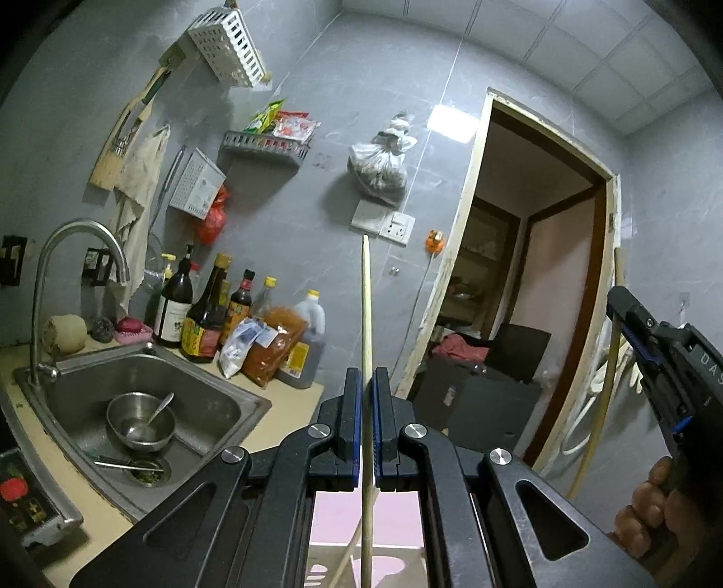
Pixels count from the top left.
[request] Check if the spot at pixel <197, 196> is closer to camera than the sink at <149, 407>. (Y/N)
[reply] N
[request] Check if the pink mat at <339, 511> is closer to camera than the thin pale chopstick at <366, 308>. (Y/N)
[reply] N
[request] Check if the spot at pixel <454, 468> is closer to camera than the bottles at <204, 312>. (Y/N)
[reply] Y
[request] Check if the spot at pixel <186, 454> is closer to camera than the spot at pixel <298, 93>. (Y/N)
[reply] Y
[request] is the spot at pixel <257, 201> further away than 500 mm from cam
(Y/N)
[reply] Y
[request] I'm checking: the spot at pixel <252, 126> further than 300 mm from the camera? (Y/N)
[reply] Y
